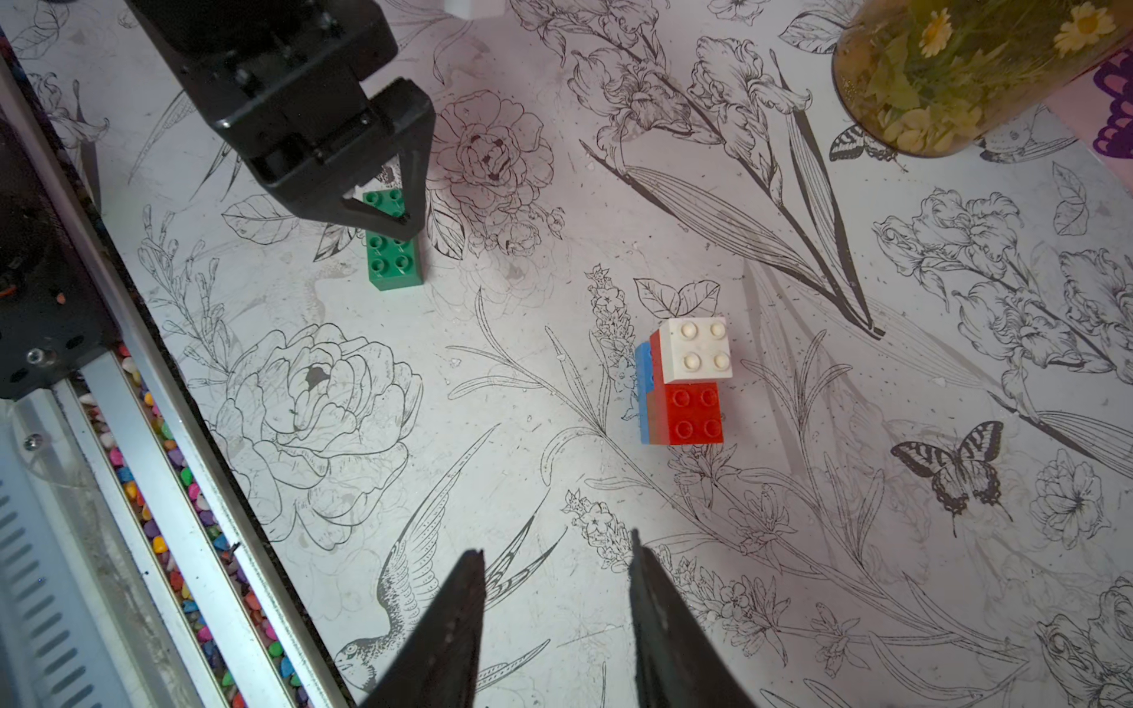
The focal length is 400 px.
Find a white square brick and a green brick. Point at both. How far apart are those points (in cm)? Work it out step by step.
White square brick: pixel (694, 337), depth ≈ 21.5 cm
Green brick: pixel (391, 256), depth ≈ 27.6 cm
Offset across the image ≈ 19.6 cm
Depth offset = 27.6 − 21.5 = 6.1 cm
Straight-line distance = √(offset across the image² + depth offset²) = √(19.6² + 6.1²) = 20.5 cm
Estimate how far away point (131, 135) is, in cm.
30.4
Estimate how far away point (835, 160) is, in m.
0.334
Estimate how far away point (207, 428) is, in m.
0.274
